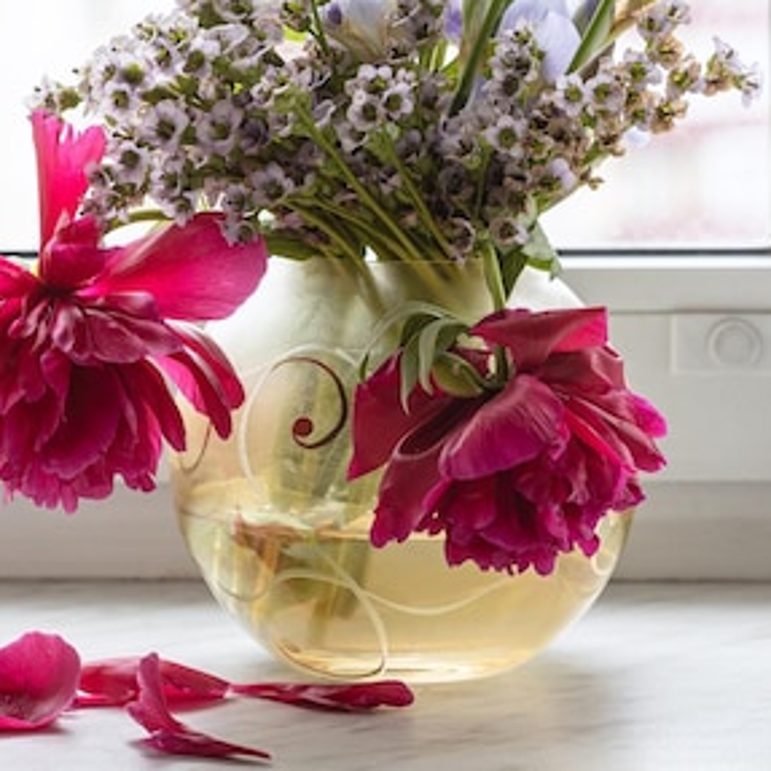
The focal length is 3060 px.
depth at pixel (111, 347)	96 cm
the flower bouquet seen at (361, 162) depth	100 cm
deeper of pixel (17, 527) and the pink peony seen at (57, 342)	pixel (17, 527)
